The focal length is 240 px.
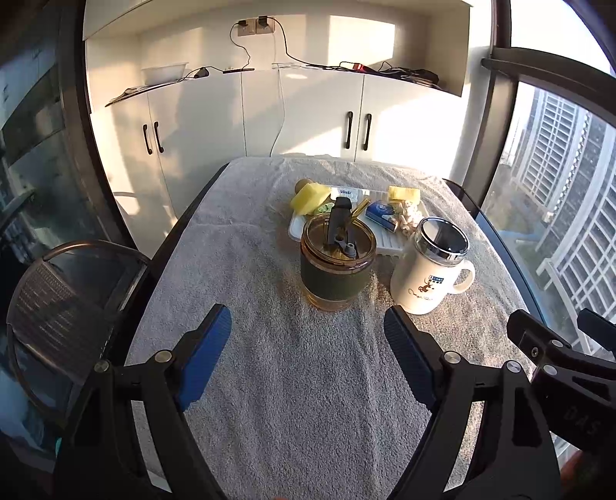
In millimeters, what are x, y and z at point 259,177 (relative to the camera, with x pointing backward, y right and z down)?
(-597, -121, -177)

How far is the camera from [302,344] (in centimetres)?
27.6

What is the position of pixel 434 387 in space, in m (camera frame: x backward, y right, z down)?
(-0.060, 0.043, 0.047)

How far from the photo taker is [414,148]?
721mm

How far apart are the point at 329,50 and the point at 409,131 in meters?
0.56

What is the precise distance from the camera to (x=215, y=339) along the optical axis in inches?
3.63

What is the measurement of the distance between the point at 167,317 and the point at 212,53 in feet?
3.83

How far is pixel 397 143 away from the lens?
0.72 meters

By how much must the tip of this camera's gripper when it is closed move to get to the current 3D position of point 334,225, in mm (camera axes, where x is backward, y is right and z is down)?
(-134, 32, -57)

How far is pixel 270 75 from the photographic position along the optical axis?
585mm

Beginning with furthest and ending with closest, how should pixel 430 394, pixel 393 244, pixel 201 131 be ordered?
pixel 201 131 > pixel 393 244 > pixel 430 394

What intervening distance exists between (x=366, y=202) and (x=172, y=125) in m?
0.81

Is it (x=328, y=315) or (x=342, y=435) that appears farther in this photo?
(x=328, y=315)

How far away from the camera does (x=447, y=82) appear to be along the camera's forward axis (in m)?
0.62

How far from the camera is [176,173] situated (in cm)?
82.5

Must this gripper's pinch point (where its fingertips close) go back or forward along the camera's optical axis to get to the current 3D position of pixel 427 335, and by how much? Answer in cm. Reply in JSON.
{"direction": "back", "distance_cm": 4.7}

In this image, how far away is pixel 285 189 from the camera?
0.56 meters

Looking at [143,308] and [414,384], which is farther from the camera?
[143,308]

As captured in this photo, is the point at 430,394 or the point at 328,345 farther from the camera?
the point at 328,345

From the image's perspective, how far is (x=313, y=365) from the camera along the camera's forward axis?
0.26 m

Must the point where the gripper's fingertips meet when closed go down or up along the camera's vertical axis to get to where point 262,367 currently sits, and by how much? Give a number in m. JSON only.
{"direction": "down", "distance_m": 0.108}

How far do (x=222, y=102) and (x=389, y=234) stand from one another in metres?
0.66

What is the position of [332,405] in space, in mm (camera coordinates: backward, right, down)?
(-219, 30, 177)

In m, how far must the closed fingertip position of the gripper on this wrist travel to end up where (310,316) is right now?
0.19

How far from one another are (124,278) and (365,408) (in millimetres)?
1423

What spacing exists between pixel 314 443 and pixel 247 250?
30.9 cm

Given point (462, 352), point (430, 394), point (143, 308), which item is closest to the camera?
point (430, 394)
